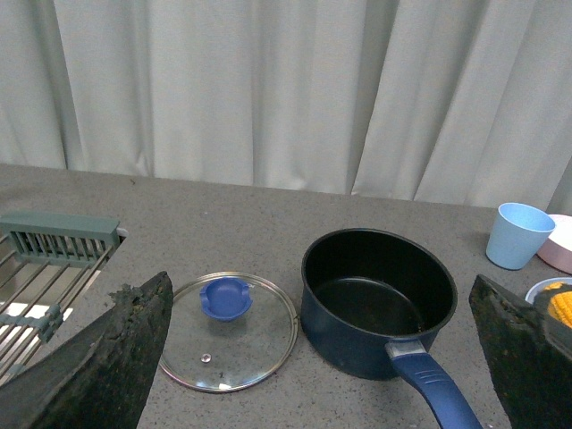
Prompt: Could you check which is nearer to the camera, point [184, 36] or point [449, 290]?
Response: Point [449, 290].

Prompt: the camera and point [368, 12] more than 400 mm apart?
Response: Yes.

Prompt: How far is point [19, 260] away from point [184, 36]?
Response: 477 mm.

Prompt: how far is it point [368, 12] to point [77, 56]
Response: 481 mm.

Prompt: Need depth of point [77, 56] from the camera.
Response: 591 mm.

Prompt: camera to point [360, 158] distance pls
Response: 671 mm.

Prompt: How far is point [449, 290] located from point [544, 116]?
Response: 422 mm.

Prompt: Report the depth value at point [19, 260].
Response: 616 mm.

